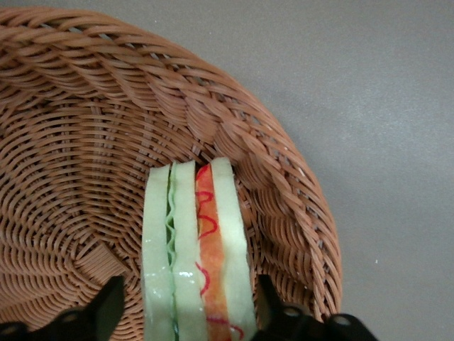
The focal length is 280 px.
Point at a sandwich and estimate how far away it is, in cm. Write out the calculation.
Location: (195, 241)
Edges: (142, 253), (247, 248)
Apparent size = √((247 - 142)² + (253 - 248)²) = 105 px
Real size ≈ 4.6 cm
Depth = focal length × real size / apparent size = 280 × 4.6 / 105 = 12.3 cm
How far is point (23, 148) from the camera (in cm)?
16.6
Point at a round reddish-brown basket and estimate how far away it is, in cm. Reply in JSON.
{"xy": [78, 135], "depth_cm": 16.6}
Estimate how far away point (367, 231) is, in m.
0.191
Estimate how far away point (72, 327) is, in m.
0.097
